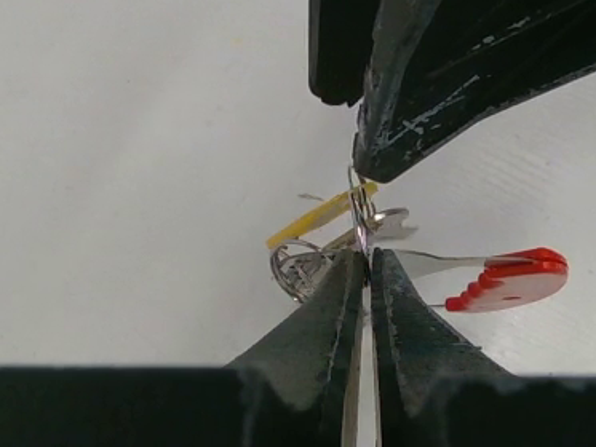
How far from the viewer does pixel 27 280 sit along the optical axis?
390 millimetres

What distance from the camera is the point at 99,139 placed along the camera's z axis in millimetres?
405

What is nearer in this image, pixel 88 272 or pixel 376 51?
pixel 376 51

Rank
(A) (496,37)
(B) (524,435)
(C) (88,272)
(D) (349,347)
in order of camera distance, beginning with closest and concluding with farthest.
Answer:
(B) (524,435) < (D) (349,347) < (A) (496,37) < (C) (88,272)

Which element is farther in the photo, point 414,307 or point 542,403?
point 414,307

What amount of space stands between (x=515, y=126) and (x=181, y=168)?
7.97 inches

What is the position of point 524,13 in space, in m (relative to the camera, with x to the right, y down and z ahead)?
(0.042, -0.038, 0.109)

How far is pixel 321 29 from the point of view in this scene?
5.53 inches

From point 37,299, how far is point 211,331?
0.107 meters

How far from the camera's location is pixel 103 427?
0.113 feet

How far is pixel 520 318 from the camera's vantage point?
1.087 ft

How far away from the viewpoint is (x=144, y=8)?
42.3 centimetres

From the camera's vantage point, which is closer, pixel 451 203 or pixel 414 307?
pixel 414 307

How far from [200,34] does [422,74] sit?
0.320m

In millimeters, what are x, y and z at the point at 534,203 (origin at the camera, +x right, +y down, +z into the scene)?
(135, -11, 345)

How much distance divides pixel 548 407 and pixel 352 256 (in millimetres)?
104

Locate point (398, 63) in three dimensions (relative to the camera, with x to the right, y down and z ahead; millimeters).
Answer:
(19, -29, 112)

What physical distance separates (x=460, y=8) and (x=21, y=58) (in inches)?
15.47

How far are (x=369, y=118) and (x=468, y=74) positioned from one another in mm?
22

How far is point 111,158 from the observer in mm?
400

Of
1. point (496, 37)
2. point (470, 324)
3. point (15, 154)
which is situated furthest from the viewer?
point (15, 154)

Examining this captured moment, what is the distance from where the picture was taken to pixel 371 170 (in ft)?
0.450

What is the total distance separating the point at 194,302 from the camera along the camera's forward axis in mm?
368
